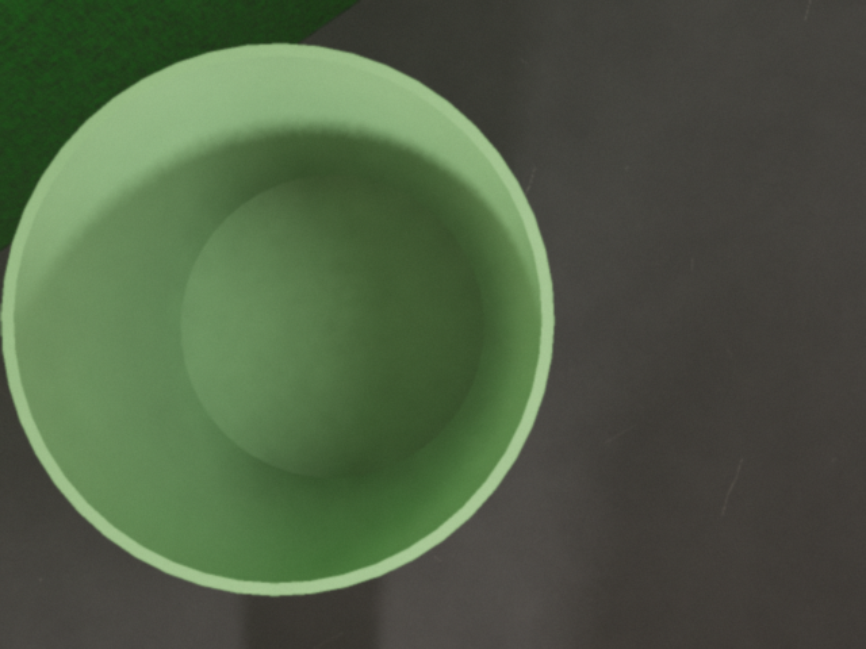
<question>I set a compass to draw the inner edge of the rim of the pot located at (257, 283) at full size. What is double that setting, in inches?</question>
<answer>7.4</answer>
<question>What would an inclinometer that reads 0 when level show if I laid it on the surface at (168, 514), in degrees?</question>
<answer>88</answer>
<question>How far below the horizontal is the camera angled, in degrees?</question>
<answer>89</answer>
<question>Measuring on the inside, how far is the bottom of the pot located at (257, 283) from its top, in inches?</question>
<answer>6.7</answer>
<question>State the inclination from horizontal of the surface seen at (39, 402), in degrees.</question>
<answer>89</answer>
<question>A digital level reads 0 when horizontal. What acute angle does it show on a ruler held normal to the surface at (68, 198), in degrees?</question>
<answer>1</answer>
